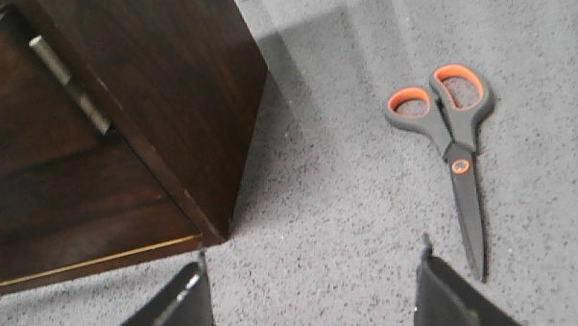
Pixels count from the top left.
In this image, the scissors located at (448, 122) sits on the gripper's right.
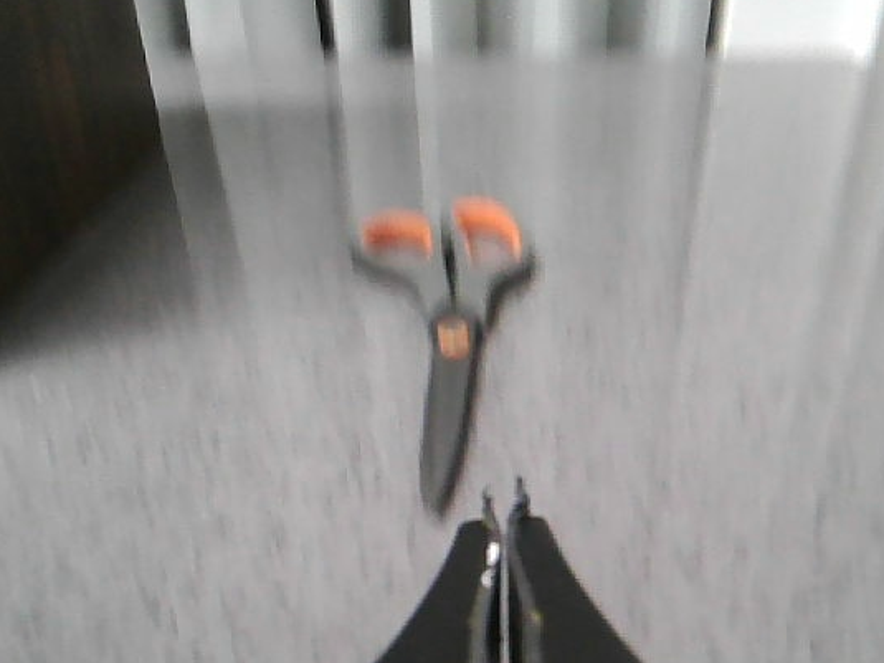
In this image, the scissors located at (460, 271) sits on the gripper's left.
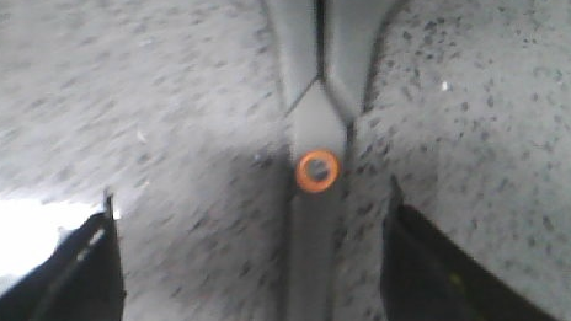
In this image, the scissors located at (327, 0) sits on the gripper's right.
